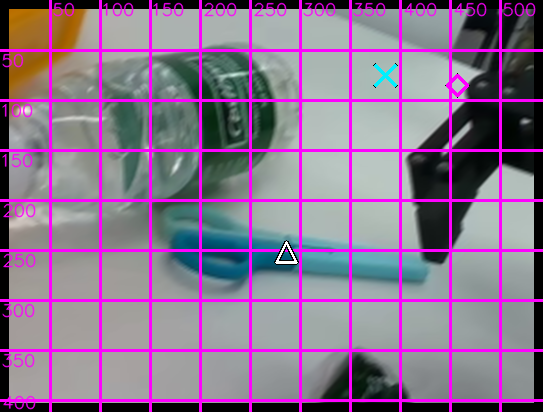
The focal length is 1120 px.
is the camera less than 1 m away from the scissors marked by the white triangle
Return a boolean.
True

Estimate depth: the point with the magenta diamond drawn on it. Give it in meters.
About 0.757 m.

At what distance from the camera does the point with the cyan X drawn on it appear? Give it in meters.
About 0.727 m.

